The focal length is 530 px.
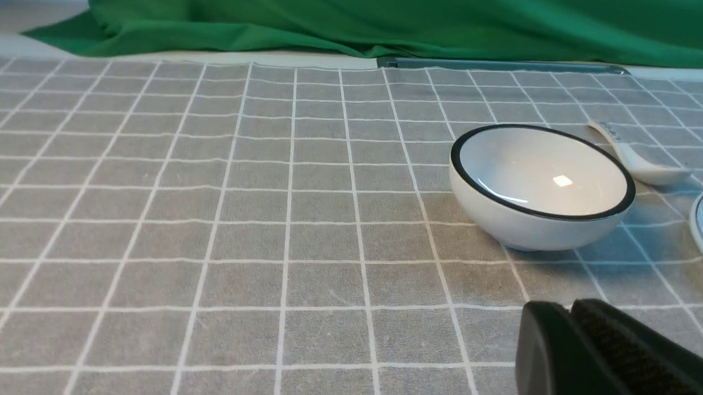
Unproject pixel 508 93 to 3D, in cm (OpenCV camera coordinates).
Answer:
(16.6, -11.0, 55.9)

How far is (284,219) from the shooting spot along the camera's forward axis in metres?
0.37

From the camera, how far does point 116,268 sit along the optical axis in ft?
1.05

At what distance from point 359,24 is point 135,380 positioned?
472 millimetres

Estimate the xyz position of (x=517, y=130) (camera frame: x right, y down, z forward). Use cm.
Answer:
(12.0, -4.9, 38.2)

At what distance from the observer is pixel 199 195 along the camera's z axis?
38.5cm

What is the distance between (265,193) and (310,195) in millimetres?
33

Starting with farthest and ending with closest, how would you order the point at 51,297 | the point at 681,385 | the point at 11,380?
the point at 51,297, the point at 11,380, the point at 681,385

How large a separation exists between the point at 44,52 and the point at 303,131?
320 millimetres

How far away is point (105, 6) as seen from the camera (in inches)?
22.77

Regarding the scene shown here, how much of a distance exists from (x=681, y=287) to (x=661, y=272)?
0.049ft

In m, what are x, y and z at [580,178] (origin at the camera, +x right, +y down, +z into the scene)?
(0.156, -0.013, 0.359)

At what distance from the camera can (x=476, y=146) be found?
1.216 ft

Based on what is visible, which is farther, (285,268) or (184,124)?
(184,124)

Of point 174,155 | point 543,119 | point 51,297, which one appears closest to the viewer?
point 51,297

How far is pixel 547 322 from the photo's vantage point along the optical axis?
4.04 inches

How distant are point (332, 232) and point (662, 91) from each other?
448mm

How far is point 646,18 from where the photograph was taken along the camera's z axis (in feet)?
2.10

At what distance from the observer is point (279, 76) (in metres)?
0.56

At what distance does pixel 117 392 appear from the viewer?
253 millimetres

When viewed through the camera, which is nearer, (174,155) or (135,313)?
(135,313)

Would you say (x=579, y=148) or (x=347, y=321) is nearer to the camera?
(x=347, y=321)

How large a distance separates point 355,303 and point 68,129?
0.30 metres
